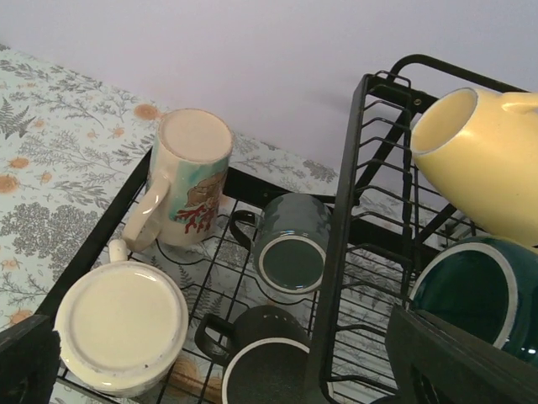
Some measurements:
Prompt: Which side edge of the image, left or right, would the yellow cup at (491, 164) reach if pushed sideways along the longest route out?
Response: left

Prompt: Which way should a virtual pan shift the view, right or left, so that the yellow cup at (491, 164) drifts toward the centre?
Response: right

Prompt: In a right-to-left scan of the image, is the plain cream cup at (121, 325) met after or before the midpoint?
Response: after

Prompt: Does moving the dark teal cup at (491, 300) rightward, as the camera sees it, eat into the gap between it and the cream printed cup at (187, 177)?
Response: no

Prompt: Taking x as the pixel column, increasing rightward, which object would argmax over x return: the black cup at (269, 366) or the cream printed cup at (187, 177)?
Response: the black cup

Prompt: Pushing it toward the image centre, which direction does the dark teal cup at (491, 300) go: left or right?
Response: left

